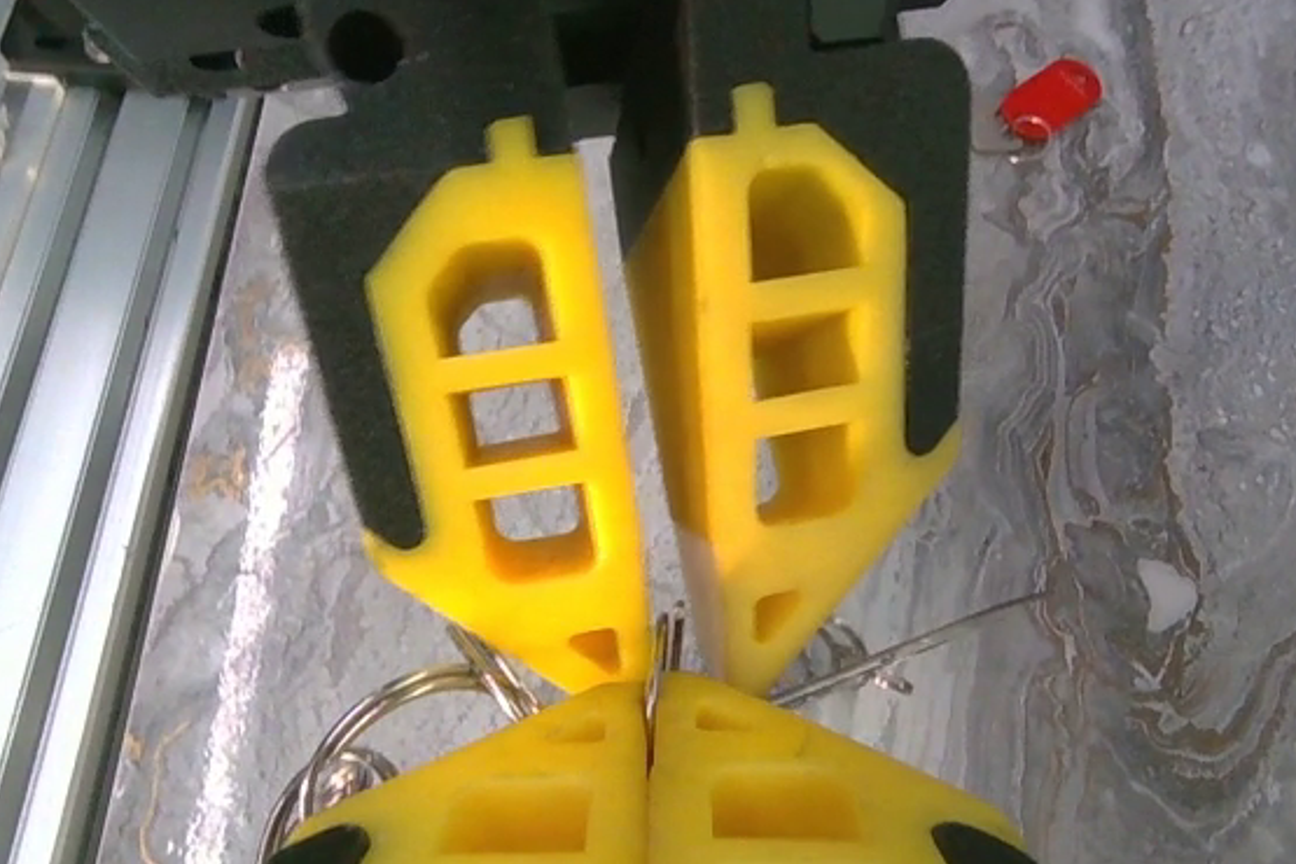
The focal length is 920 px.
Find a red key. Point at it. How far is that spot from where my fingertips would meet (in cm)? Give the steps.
Where the fingertips would meet: pixel (648, 724), depth ≈ 9.3 cm
Red key: pixel (1049, 99), depth ≈ 33.3 cm
Ahead = object depth − fingertip depth = 33.3 − 9.3 = 24.0 cm
Right of the fingertips ≈ 15.0 cm
Down from the fingertips ≈ -13.8 cm
Straight-line distance = √(ahead² + right² + down²) = √(24.0² + 15.0² + (-13.8)²) = 31.5 cm
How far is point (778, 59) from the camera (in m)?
0.079
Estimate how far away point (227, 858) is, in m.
0.225
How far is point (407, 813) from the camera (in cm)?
6.6
